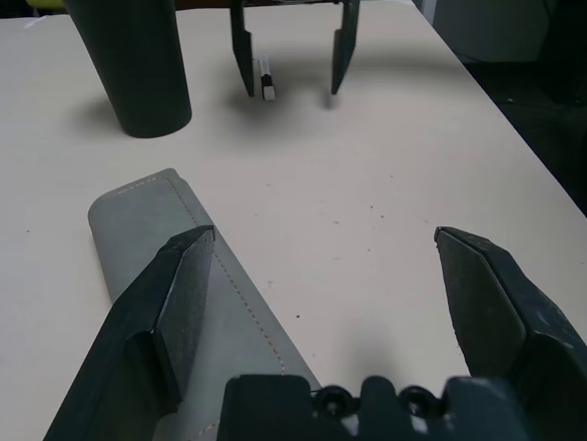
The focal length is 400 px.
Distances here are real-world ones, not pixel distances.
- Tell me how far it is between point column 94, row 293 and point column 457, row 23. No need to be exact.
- My estimate is 236 centimeters.
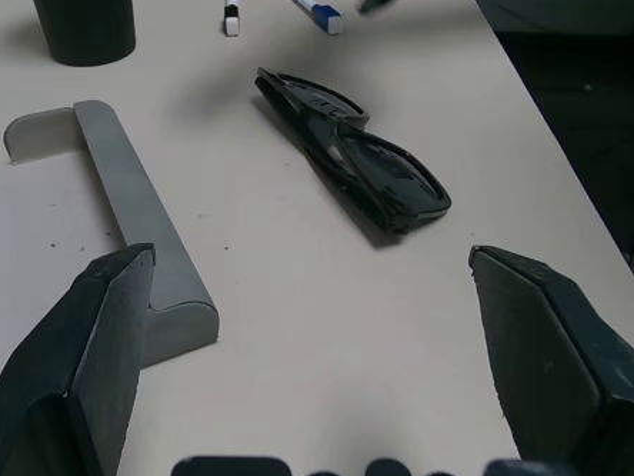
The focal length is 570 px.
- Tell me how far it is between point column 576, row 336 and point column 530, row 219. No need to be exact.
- My estimate is 18 centimeters.
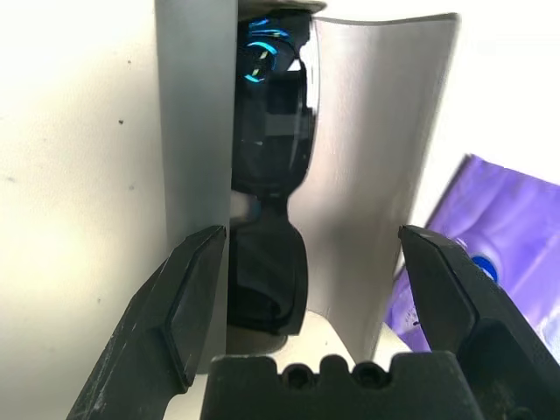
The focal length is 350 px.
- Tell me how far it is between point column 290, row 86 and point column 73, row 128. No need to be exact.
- My estimate is 7 centimeters.
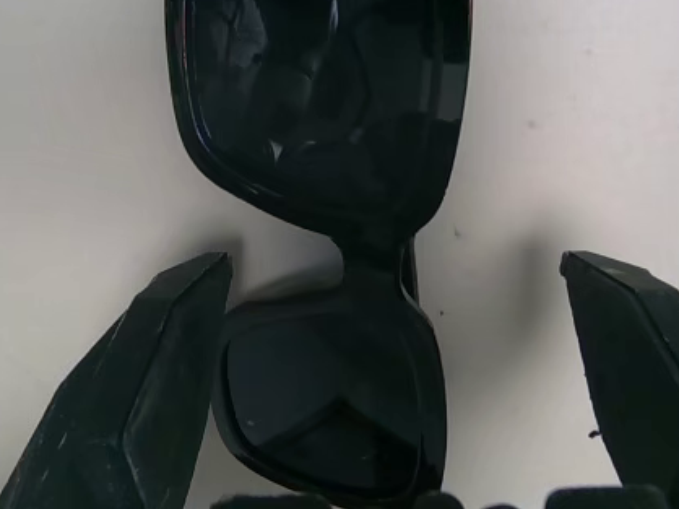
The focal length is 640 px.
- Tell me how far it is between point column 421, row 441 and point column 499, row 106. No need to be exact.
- My estimate is 8 centimeters.
